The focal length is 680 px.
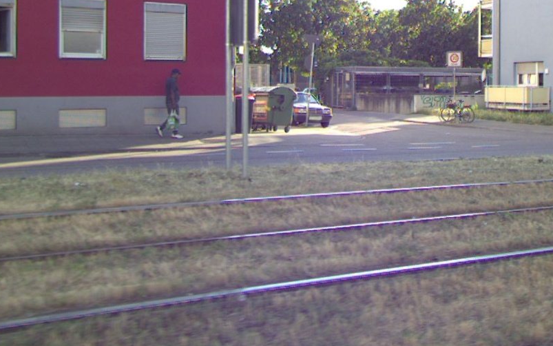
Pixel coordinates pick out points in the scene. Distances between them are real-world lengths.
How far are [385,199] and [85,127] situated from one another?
501 inches

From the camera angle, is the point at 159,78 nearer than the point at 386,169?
No

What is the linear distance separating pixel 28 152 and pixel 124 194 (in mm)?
7533

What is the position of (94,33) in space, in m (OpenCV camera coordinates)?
(-4.76, -3.54, 18.23)

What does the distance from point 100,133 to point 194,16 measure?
13.7 feet

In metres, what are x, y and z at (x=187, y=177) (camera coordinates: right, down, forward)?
(-1.09, 0.04, 8.82)

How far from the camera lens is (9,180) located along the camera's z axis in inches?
346

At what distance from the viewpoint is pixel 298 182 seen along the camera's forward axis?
8.19 metres

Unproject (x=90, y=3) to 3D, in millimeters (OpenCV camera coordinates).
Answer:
(-4801, -4275, 17991)

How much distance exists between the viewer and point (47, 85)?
1783 centimetres

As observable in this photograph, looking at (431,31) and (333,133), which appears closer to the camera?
(333,133)

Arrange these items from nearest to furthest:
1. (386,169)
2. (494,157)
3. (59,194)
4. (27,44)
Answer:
(59,194), (386,169), (494,157), (27,44)

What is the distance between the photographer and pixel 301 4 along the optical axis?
53.2 m

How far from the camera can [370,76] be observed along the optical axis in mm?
48277

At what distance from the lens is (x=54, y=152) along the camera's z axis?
46.3ft

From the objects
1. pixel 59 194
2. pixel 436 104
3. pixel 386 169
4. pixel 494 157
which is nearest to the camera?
pixel 59 194

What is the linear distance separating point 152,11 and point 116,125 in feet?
10.1

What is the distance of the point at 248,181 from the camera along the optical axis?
8.14 metres

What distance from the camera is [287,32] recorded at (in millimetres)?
54012

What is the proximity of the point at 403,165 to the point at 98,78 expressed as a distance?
1088 cm

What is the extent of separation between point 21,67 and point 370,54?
1241 inches

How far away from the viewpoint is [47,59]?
17.8m

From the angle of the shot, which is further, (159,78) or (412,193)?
(159,78)
